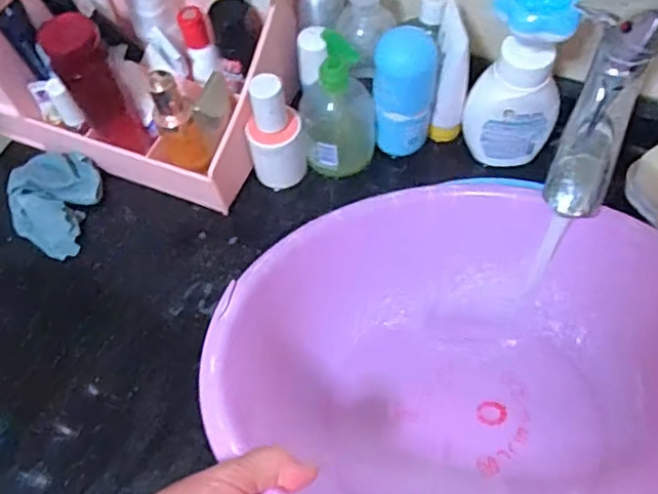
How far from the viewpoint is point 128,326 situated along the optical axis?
0.559m

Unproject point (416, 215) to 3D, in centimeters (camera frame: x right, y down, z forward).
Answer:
(7.7, -2.7, 54.8)

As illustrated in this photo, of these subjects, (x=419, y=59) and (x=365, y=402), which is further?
(x=419, y=59)

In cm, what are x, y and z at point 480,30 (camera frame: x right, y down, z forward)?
(14.3, -20.5, 59.1)

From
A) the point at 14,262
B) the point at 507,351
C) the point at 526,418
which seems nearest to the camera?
the point at 526,418

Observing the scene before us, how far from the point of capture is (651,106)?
57.3 cm

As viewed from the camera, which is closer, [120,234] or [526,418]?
[526,418]

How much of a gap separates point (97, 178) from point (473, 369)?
398mm

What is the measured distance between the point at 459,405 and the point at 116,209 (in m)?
0.369

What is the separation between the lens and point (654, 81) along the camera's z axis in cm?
55.8

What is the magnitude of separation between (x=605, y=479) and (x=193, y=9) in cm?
49.3

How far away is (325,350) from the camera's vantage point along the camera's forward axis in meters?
0.520

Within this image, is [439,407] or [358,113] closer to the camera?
[439,407]

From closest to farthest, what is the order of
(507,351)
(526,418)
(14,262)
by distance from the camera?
1. (526,418)
2. (507,351)
3. (14,262)

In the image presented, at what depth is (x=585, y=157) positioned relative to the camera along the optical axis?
0.464m

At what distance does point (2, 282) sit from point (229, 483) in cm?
38.4

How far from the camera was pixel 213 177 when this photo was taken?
1.810 ft

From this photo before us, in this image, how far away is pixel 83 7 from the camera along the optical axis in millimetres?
586

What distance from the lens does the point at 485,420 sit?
465 millimetres

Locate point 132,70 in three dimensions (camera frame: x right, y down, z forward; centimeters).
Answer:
(-18.0, -16.3, 57.5)

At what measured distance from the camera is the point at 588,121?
47.5cm

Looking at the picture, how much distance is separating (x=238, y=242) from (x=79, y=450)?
0.222m

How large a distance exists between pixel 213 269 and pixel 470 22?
33.5 centimetres
